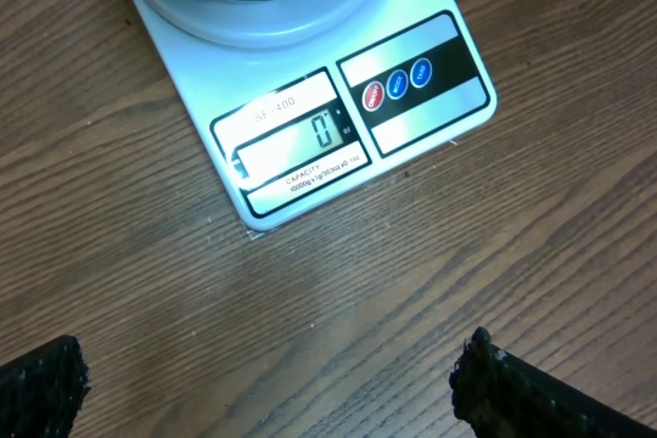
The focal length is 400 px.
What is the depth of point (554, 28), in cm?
23.0
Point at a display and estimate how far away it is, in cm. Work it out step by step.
Pixel: (262, 159)
Edges: (237, 172), (336, 125)
Size in pixels = sqrt((336 - 237)^2 + (172 - 125)^2) = 110 px
Actual size: about 5.7 cm
Depth = focal length * actual size / size in pixels = 400 * 5.7 / 110 = 20.7 cm
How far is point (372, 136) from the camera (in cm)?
20.6
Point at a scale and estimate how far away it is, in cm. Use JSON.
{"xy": [330, 85], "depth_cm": 20.4}
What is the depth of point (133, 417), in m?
0.208
